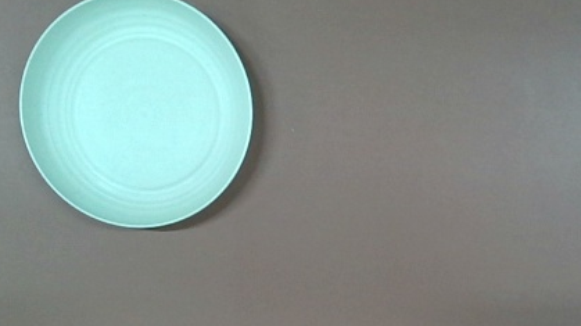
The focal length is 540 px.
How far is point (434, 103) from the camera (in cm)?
54.6
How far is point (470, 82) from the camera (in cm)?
54.4
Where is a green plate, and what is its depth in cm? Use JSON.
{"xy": [136, 93], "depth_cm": 54.0}
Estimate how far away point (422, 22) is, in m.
0.537
